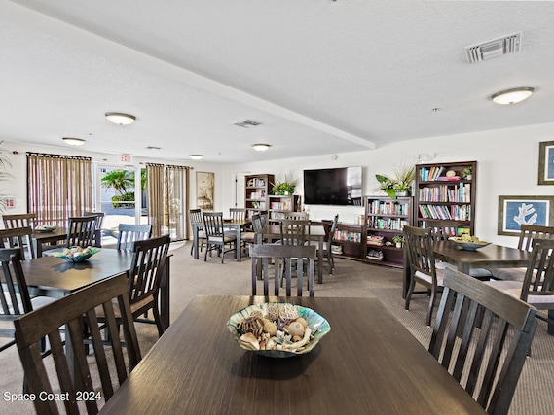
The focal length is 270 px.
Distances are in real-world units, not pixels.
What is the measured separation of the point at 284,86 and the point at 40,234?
3715 millimetres

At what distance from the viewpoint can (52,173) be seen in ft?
17.9

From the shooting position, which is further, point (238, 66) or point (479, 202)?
point (479, 202)

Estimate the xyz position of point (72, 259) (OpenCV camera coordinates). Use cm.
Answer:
(-164, 42, 219)

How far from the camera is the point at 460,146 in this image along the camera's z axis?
4.54 meters

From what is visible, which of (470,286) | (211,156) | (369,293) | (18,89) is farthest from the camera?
(211,156)

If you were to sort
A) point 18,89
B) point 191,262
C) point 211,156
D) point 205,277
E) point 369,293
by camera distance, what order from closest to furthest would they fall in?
point 18,89 < point 369,293 < point 205,277 < point 191,262 < point 211,156

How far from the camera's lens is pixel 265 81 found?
2.57m

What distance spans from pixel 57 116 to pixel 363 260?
5299 mm

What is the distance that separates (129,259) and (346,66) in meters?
2.46

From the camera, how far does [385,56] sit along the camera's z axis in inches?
82.8

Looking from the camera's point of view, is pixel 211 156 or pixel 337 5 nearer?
pixel 337 5

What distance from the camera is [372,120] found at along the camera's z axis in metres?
3.81

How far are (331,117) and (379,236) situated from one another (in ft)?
9.03

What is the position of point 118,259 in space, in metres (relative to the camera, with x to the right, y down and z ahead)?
(-1.35, 0.45, 2.33)

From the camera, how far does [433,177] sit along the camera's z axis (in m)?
4.62

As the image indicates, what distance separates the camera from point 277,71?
7.74 feet

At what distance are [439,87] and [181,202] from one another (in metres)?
6.58

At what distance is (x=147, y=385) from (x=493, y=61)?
2998 mm

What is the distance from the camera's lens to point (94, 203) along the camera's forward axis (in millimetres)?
6181

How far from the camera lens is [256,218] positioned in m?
4.69

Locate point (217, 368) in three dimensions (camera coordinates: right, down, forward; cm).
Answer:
(-19, 53, 90)

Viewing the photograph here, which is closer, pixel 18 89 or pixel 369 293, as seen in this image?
pixel 18 89
